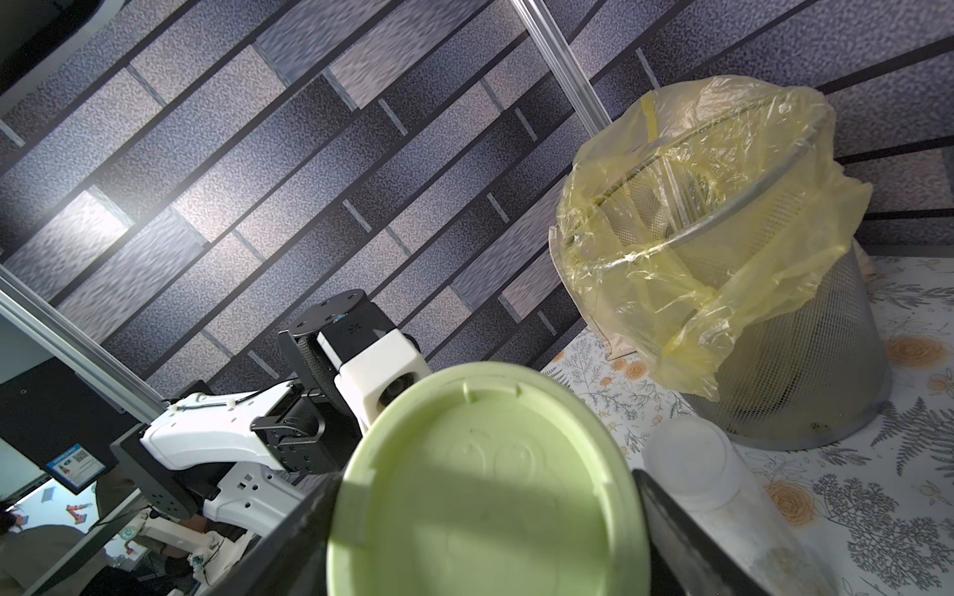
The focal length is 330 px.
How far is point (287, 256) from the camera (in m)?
0.639
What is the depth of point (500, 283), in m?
0.750
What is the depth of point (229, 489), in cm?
38.5
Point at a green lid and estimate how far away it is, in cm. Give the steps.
Location: (488, 499)
Opposite edges: (344, 479), (632, 479)
Size in the image = 632 − 344 = 288 px
Real size ≈ 7.1 cm
Depth = focal length × real size ÷ size in the image = 330 × 7.1 ÷ 288 = 8.1 cm
